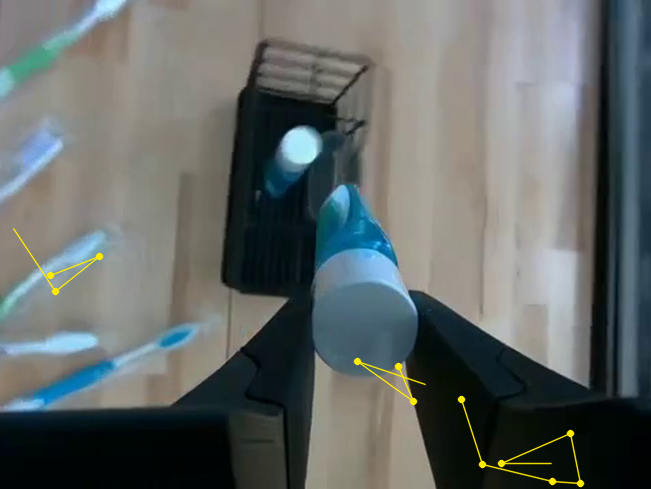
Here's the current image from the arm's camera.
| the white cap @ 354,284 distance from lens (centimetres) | 8.9 |
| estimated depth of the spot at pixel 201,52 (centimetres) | 34.8 |
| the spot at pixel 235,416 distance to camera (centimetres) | 3.6 |
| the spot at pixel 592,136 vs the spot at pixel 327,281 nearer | spot at pixel 327,281 |
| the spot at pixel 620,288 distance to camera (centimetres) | 44.9 |
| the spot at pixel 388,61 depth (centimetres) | 39.2 |
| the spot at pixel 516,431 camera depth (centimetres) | 5.7 |
